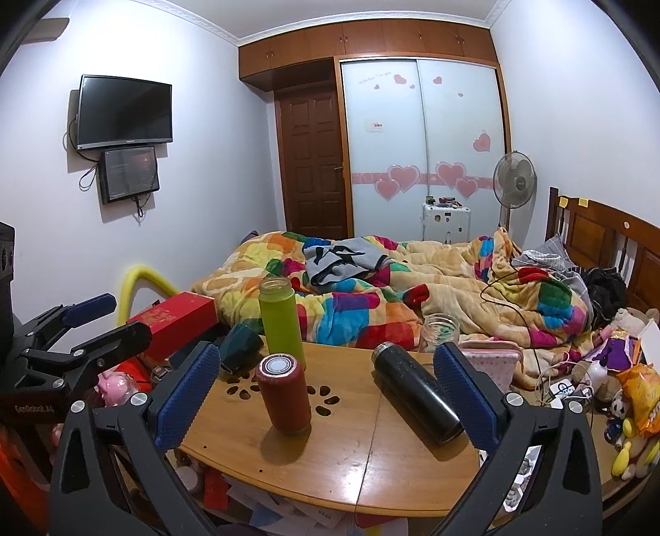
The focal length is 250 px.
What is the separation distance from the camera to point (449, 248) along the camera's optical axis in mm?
1170

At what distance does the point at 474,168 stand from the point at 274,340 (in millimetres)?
2306

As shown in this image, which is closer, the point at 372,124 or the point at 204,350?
the point at 204,350

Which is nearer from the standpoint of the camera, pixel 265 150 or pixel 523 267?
pixel 523 267

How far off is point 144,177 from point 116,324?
87.1 centimetres

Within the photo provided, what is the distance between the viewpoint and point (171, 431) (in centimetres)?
6.7

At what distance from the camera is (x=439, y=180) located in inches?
79.69

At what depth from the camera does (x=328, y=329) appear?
2.364 ft

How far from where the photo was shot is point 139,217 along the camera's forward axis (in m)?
1.231

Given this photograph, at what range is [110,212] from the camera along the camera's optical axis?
1.015 meters

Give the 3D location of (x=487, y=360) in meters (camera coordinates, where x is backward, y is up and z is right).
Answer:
(-0.506, -0.213, 0.400)

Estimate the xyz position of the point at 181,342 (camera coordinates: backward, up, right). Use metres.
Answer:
(-0.662, -0.208, -0.428)

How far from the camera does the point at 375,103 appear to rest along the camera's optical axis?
1.904 meters

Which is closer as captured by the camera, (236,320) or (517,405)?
(517,405)

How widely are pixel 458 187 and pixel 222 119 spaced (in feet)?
7.377

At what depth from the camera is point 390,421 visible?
34.0 cm

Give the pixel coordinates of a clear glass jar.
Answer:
(440,332)

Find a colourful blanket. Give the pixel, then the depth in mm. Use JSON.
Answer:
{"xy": [371, 288], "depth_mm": 858}

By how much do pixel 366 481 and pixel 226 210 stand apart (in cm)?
227.8

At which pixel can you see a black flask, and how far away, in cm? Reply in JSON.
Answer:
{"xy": [417, 391], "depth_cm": 32.8}
